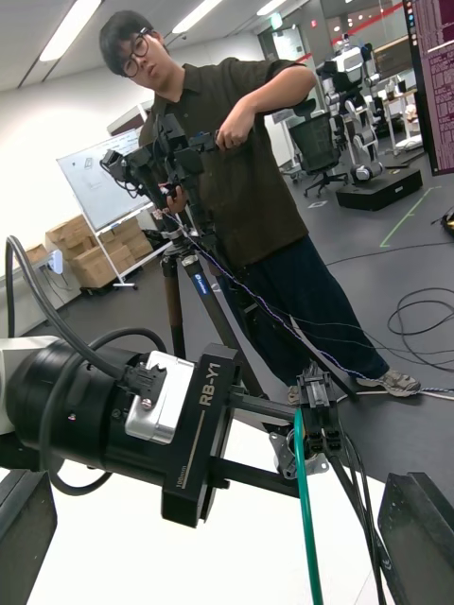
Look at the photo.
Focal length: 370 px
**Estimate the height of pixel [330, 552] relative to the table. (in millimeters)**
about 0 mm

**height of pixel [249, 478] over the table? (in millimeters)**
about 323 mm

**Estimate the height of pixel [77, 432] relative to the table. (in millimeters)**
about 385 mm

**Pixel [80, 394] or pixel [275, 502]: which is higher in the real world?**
pixel [80, 394]

